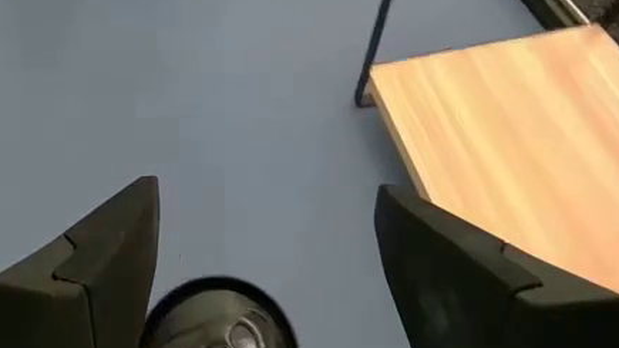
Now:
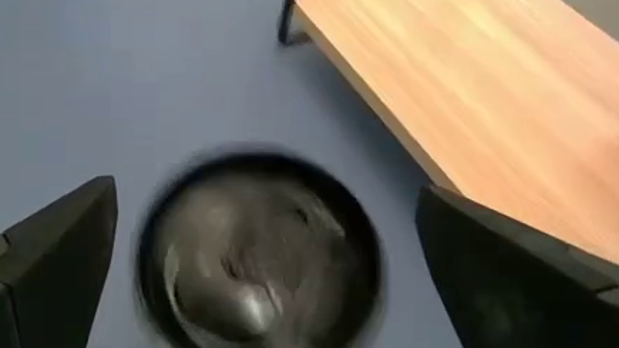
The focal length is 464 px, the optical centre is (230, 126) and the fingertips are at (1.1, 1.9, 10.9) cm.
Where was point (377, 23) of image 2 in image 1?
[447, 106]
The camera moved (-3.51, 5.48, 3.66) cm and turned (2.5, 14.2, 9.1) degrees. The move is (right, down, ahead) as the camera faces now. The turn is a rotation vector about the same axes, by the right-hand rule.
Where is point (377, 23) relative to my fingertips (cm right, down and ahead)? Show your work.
Match in image 1: (447, 106)
Lens distortion: small
Without the rotation = (447, 106) rotated by (-2.5, -14.2, -9.1) degrees = (315, 104)
Parallax in y = 104 − 23 = 81 px
Pixels from centre = 104 − 126 = -22 px
Depth = (focal length × move down − pixels from centre × move ahead) ÷ parallax = (464 × 5.48 − (-22) × 3.66) ÷ 81 = (2542.72 − (-80.52)) ÷ 81 = 2623.24 ÷ 81 = 32.4 cm
Right of the camera = (x − centre x) × depth ÷ focal length = (377 − 230) × 32.4 ÷ 464 = 10.3 cm
Down from the camera = (y − centre y) × depth ÷ focal length = (23 − 126) × 32.4 ÷ 464 = -7.2 cm
Offset = (right, down, depth) − fingertips = (10.3, -7.2, 32.4) − (1.1, 1.9, 10.9) = (9.2, -9.1, 21.5) cm
If I closed now, would that point be between the fingertips? no
